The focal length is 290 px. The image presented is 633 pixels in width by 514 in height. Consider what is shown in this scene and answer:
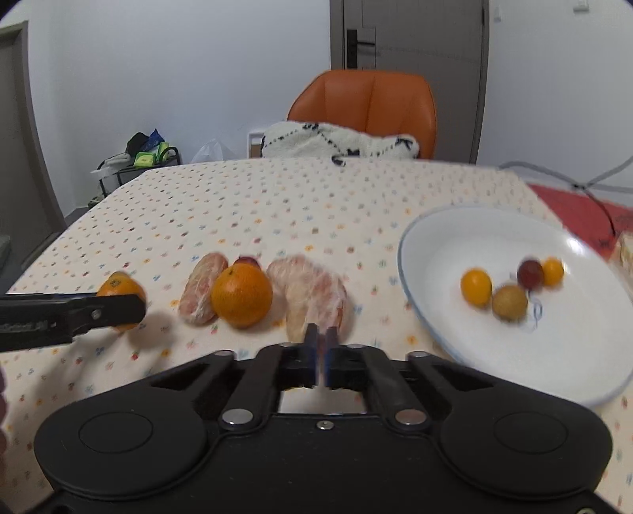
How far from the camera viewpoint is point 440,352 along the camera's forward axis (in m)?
0.169

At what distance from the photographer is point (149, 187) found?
0.417 metres

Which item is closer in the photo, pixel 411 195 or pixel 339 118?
pixel 411 195

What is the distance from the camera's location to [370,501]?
3.5 cm

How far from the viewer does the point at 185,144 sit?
5.388ft

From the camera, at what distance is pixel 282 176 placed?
41.1cm

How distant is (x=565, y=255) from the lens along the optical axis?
0.665ft

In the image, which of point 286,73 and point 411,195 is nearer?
point 411,195

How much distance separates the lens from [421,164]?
45.3 cm

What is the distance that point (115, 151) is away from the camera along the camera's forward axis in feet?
5.448

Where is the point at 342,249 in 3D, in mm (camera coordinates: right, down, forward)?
(15, -10, 259)

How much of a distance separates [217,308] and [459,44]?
175.5 cm

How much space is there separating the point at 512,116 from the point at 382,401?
60.02 inches

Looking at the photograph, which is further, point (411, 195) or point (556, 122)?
point (556, 122)

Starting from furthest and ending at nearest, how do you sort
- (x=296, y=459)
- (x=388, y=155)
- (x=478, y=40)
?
(x=478, y=40), (x=388, y=155), (x=296, y=459)

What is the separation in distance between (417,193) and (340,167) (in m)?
0.136

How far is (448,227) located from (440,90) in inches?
60.57

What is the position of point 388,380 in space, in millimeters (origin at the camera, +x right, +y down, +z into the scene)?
(17, 32, 73)

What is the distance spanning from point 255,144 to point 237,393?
1696mm

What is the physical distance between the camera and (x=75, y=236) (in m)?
0.302

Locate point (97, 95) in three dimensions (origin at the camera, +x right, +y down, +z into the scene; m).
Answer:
(-1.643, -1.196, 1.385)

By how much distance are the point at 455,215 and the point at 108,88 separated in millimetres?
2294

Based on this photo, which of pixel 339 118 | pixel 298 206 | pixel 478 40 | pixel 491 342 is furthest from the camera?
pixel 478 40
